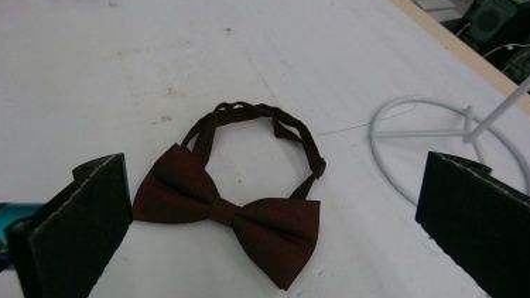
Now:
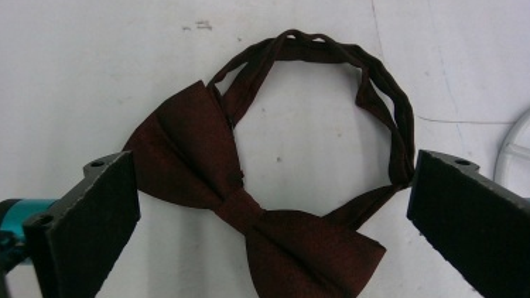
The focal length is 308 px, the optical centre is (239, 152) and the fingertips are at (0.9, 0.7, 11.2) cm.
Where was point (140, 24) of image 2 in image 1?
[124, 128]
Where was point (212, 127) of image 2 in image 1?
[191, 166]
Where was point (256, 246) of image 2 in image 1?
[241, 225]
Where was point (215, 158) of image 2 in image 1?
[199, 181]
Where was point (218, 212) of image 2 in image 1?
[209, 216]
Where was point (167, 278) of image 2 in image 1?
[189, 278]
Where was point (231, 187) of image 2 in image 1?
[213, 195]
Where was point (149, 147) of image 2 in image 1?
[152, 191]
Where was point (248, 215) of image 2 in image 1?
[229, 210]
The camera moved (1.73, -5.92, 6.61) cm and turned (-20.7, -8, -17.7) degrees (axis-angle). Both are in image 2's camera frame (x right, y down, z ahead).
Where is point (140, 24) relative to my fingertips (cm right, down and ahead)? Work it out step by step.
Match in image 1: (124, 128)
Lens distortion: small
With the camera's turn undone = (124, 128) rotated by (20.7, 8, 17.7) degrees = (192, -19)
Parallax in x = 192 - 140 = 52 px
Pixels from centre = 192 - 239 = -47 px
Depth = (focal length * move right - pixels from centre * move ahead) / parallax = (308 * 1.73 - (-47) * 6.61) / 52 = (532.84 - (-310.67)) / 52 = 843.51 / 52 = 16.2 cm
Right of the camera = (x - centre x) * depth / focal length = (140 - 239) * 16.2 / 308 = -5.2 cm
Down from the camera = (y - centre y) * depth / focal length = (24 - 152) * 16.2 / 308 = -6.7 cm
Offset = (right, down, depth) - fingertips = (-5.2, -6.7, 16.2) - (0.9, 0.7, 11.2) = (-6.1, -7.4, 5.0) cm
If I closed now, would that point be between the fingertips? no
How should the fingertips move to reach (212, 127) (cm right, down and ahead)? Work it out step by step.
Match in image 1: (191, 166)
Lens distortion: small
With the camera's turn undone = (191, 166) rotated by (20.7, 8, 17.7) degrees = (248, 44)
Parallax in y = 44 - 127 = -83 px
Pixels from centre = 44 - 152 = -108 px
Depth = (focal length * move down - pixels from centre * move ahead) / parallax = (308 * (-5.92) - (-108) * 6.61) / (-83) = (-1823.36 - (-713.88)) / (-83) = -1109.48 / (-83) = 13.4 cm
Right of the camera = (x - centre x) * depth / focal length = (212 - 239) * 13.4 / 308 = -1.2 cm
Down from the camera = (y - centre y) * depth / focal length = (127 - 152) * 13.4 / 308 = -1.1 cm
Offset = (right, down, depth) - fingertips = (-1.2, -1.1, 13.4) - (0.9, 0.7, 11.2) = (-2.1, -1.8, 2.2) cm
If I closed now, would that point be between the fingertips? no
